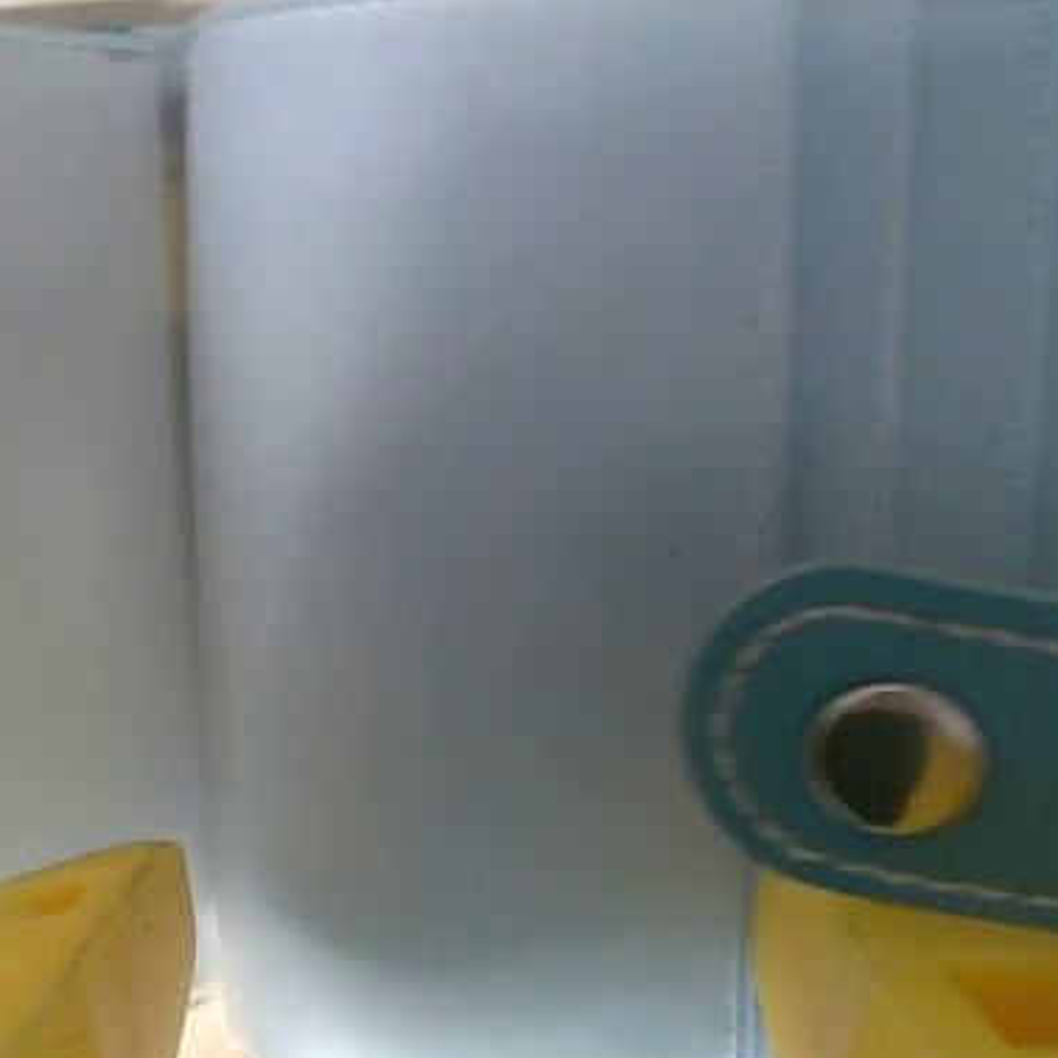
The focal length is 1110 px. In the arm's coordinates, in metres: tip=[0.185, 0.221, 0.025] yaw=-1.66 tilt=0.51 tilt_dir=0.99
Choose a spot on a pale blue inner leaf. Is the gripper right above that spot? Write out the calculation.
Pale blue inner leaf: at (468, 496)
Where the gripper would land: (475, 895)
Gap right in the image ≈ 0.003 m
Gap up in the image ≈ 0.035 m
Image right, in the arm's axes = (cos(yaw), sin(yaw)) = (cos(-1.66), sin(-1.66)) = (-0.089, -0.996)
Image up, in the arm's axes = (-sin(yaw), cos(yaw)) = (0.996, -0.089)
Move = gap right × image right + gap up × image up = 0.003 × (-0.089, -0.996) + 0.035 × (0.996, -0.089) = (0.035, -0.006) m
Goal = tip + move = (0.185, 0.221) + (0.035, -0.006) = (0.220, 0.215) m
Distance to move = √(0.035² + (-0.006)²) = 0.036 m
Lined up (within 0.02 m)? 0.036 ≥ 0.02, so no
